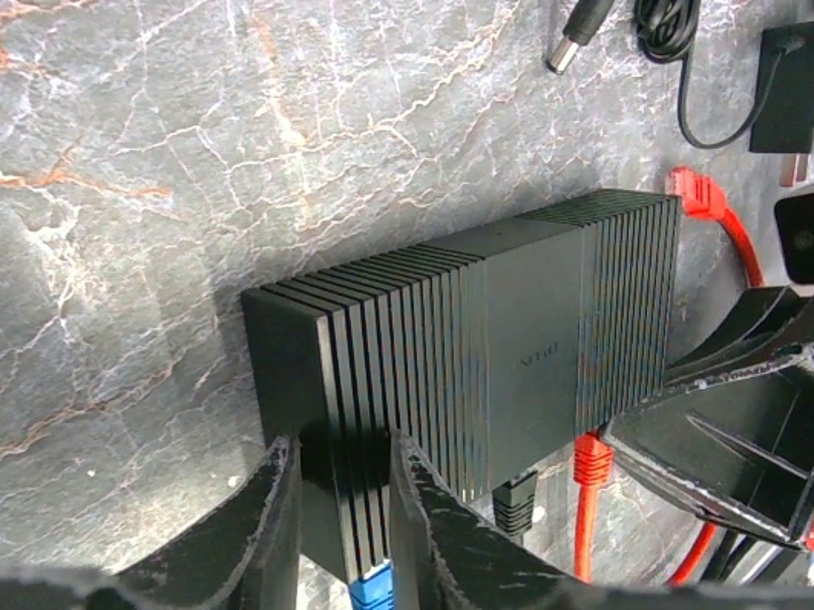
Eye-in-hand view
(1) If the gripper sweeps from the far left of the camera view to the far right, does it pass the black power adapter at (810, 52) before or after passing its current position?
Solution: after
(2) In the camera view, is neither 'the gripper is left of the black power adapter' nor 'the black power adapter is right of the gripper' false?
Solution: yes
